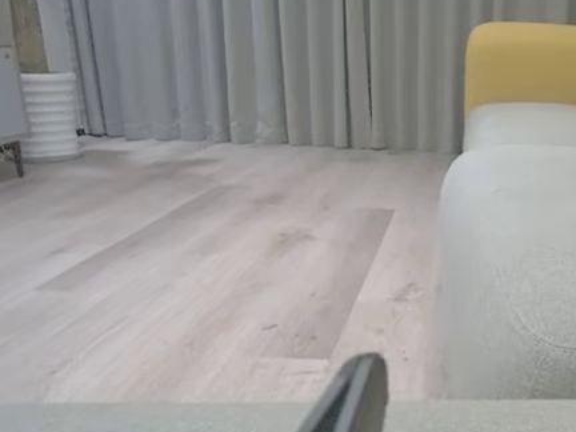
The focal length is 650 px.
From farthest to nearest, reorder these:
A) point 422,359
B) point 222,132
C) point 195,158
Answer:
point 222,132 → point 195,158 → point 422,359

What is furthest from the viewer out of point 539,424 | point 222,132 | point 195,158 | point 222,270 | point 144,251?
point 222,132

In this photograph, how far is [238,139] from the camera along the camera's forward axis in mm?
3871

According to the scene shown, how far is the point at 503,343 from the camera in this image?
0.584 metres

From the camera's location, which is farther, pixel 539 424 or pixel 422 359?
pixel 422 359

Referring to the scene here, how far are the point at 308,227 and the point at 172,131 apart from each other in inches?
77.20

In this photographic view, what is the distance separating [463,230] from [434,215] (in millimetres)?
1338

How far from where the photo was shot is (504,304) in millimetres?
625

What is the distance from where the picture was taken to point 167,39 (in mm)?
3845

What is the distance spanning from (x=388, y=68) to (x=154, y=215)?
1.743 metres

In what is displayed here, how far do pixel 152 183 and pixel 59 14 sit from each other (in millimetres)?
1447

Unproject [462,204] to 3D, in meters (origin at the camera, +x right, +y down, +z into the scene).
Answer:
(0.288, -0.025, 1.109)

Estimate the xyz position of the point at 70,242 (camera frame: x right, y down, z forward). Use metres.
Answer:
(-0.580, 0.085, 2.110)

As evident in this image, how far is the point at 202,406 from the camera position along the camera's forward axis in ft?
1.285

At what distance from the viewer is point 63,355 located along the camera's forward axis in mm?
1370

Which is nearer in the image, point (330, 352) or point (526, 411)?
point (526, 411)

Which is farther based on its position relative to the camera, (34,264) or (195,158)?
(195,158)

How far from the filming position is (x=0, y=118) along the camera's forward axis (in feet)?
9.346

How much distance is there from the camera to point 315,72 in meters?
3.699

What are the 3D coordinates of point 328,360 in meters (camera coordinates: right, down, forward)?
(0.070, 0.269, 1.247)

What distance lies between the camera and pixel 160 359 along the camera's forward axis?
1.324 meters

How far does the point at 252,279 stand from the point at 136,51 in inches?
96.76

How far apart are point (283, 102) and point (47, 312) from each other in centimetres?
238.3
